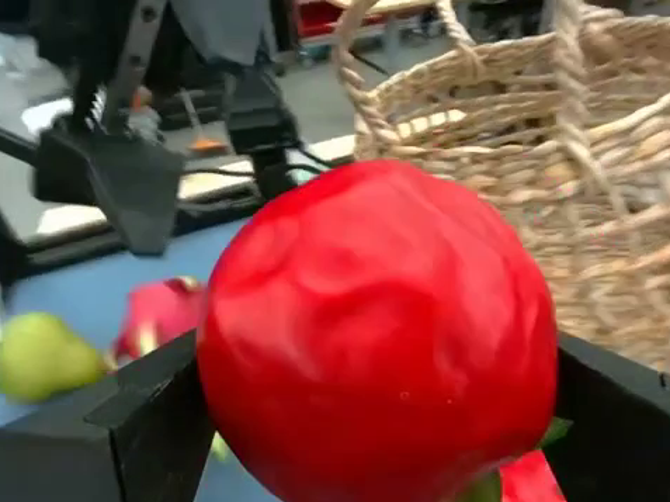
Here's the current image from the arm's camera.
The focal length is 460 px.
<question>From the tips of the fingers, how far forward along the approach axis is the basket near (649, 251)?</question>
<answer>12.1 centimeters</answer>
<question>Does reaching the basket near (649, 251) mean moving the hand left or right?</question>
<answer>right</answer>
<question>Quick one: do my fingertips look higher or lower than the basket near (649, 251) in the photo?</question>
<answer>lower</answer>
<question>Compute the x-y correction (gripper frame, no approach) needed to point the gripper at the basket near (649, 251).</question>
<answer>right by 15.7 centimeters / down by 2.3 centimeters</answer>
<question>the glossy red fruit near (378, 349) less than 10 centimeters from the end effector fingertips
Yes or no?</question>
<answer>yes</answer>
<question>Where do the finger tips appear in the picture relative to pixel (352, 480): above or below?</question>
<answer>above</answer>
